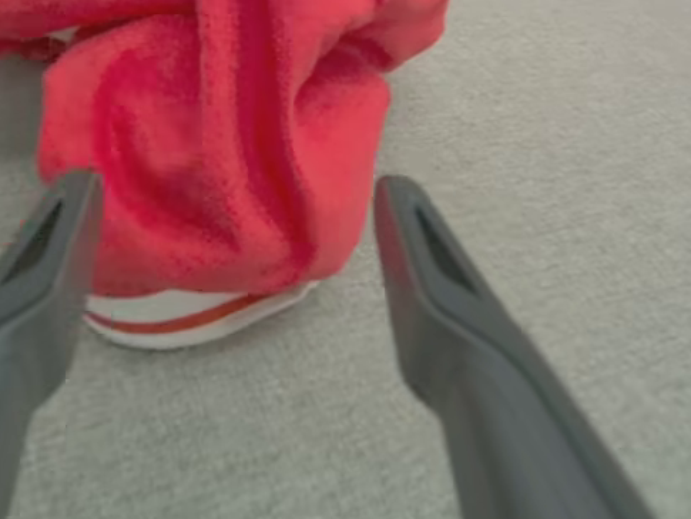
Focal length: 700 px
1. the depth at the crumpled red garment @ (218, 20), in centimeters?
12.8 cm
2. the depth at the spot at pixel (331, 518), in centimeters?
15.6 cm
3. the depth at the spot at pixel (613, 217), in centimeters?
25.2 cm
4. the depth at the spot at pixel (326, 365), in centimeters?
17.9 cm
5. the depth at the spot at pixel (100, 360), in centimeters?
16.4 cm
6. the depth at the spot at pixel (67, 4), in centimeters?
14.9 cm
